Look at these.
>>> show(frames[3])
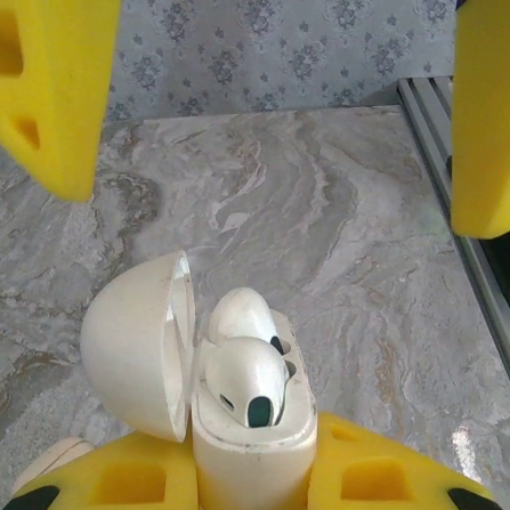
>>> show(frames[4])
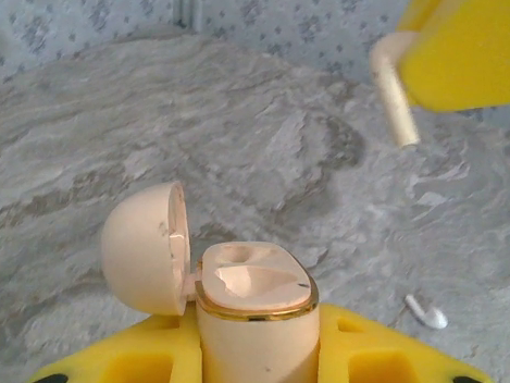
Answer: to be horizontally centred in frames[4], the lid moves right.
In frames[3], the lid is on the left.
